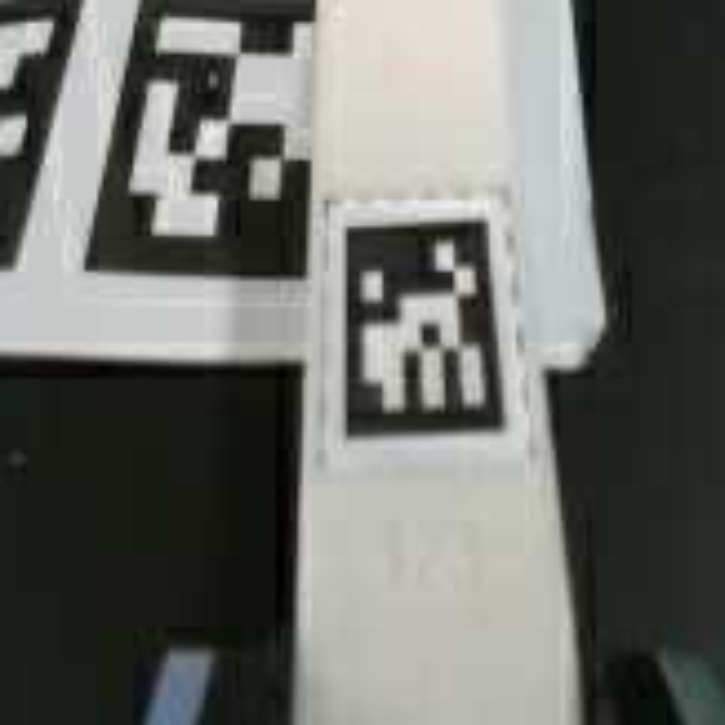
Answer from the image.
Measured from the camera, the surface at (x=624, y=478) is 12 cm away.
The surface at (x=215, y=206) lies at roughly 14 cm from the camera.
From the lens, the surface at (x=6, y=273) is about 14 cm away.
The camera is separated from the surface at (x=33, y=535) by 12 cm.
